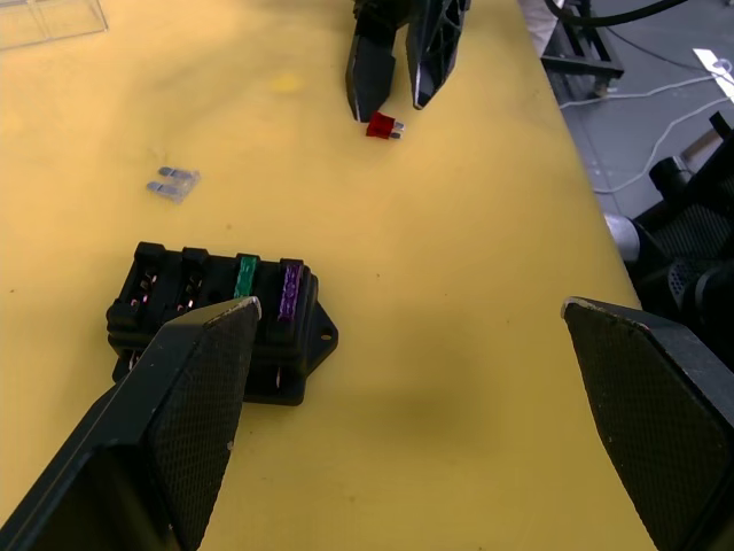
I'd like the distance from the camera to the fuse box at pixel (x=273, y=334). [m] 0.140
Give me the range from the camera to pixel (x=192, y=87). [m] 0.247
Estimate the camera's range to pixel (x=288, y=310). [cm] 14.2
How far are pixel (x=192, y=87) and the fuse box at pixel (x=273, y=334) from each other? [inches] 6.9
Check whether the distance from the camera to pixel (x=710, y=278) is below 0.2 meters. no
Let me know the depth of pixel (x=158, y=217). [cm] 19.8
